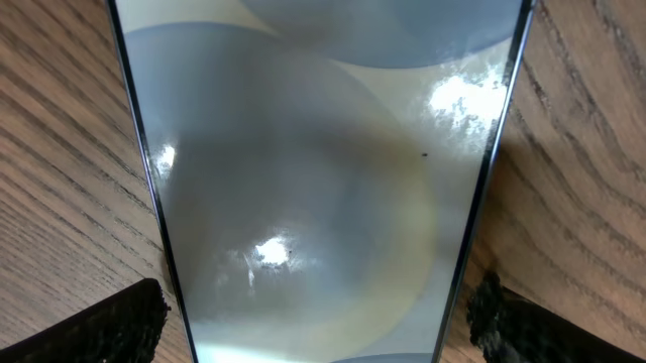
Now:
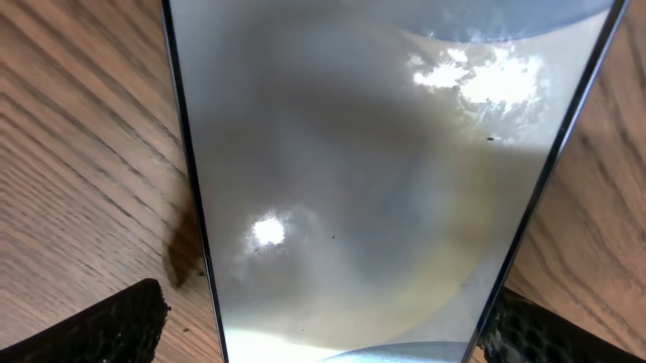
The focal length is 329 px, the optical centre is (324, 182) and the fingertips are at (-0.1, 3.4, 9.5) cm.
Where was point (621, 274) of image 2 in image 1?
[556, 274]
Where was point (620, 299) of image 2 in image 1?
[560, 299]
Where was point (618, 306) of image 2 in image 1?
[559, 305]
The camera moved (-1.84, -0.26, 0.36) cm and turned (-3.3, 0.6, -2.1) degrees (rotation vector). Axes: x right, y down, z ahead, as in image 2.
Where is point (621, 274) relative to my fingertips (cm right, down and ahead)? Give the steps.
Same point in image 1: (556, 274)
Lens distortion: small
With the camera's turn undone = (556, 274) rotated by (3.3, -0.6, 2.1) degrees = (544, 261)
Parallax in x = 544 − 621 = -77 px
Pixels from centre = 544 − 324 = 220 px
Depth = (focal length × move right − pixels from centre × move ahead) ÷ parallax = (329 × (-1.84) − 220 × 0.36) ÷ (-77) = (-605.36 − 79.2) ÷ (-77) = -684.56 ÷ (-77) = 8.9 cm
Right of the camera = (x − centre x) × depth ÷ focal length = (621 − 324) × 8.9 ÷ 329 = 8.0 cm
Down from the camera = (y − centre y) × depth ÷ focal length = (274 − 182) × 8.9 ÷ 329 = 2.5 cm
From the fingertips = (right, down, depth) − fingertips = (8.0, 2.5, 8.9) − (-0.1, 3.4, 9.5) = (8.1, -0.9, -0.6) cm
Between the fingers? no
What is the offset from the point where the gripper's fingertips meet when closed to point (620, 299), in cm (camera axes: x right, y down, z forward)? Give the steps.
Same point in image 1: (560, 299)
Lens distortion: small
With the camera's turn undone = (560, 299) rotated by (3.3, -0.6, 2.1) degrees = (546, 286)
Parallax in x = 546 − 620 = -74 px
Pixels from centre = 546 − 324 = 222 px
Depth = (focal length × move right − pixels from centre × move ahead) ÷ parallax = (329 × (-1.84) − 222 × 0.36) ÷ (-74) = (-605.36 − 79.92) ÷ (-74) = -685.28 ÷ (-74) = 9.3 cm
Right of the camera = (x − centre x) × depth ÷ focal length = (620 − 324) × 9.3 ÷ 329 = 8.4 cm
Down from the camera = (y − centre y) × depth ÷ focal length = (299 − 182) × 9.3 ÷ 329 = 3.3 cm
From the fingertips = (right, down, depth) − fingertips = (8.4, 3.3, 9.3) − (-0.1, 3.4, 9.5) = (8.5, -0.1, -0.2) cm
Between the fingers? no
